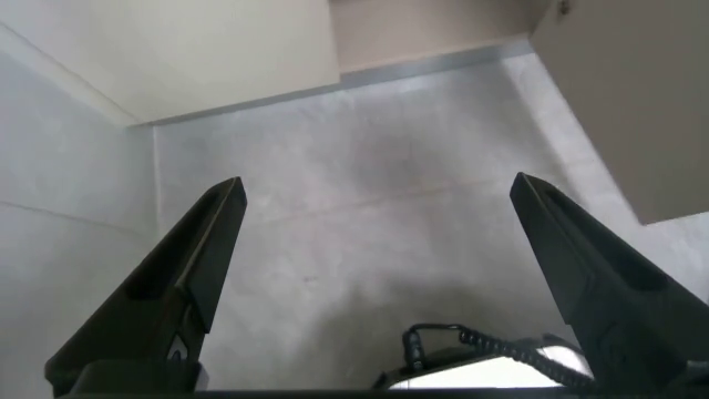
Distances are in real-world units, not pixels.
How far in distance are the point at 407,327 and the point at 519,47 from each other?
0.630 metres

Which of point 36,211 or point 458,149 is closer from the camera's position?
point 36,211

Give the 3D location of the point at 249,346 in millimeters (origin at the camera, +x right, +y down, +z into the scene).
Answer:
(-203, 278, 705)

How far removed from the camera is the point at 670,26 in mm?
459

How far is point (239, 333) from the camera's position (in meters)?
0.710

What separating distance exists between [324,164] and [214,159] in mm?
237

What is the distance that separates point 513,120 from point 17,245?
34.66 inches

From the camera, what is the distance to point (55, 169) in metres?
0.536

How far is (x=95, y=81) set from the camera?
0.562m

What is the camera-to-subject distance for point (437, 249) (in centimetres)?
73.6

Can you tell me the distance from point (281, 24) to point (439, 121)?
40.4 centimetres

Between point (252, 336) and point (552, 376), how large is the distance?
1.712ft

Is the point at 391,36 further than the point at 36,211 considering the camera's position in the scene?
Yes

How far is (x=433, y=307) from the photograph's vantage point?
0.713 meters

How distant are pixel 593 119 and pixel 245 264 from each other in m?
0.707

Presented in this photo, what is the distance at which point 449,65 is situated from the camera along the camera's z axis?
821mm

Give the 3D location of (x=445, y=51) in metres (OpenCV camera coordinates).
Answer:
(0.181, -0.300, 0.709)

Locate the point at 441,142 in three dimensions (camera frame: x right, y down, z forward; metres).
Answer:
(0.190, -0.134, 0.787)

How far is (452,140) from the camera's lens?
0.787 m

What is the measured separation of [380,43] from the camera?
70.9cm

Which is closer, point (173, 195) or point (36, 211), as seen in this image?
point (36, 211)
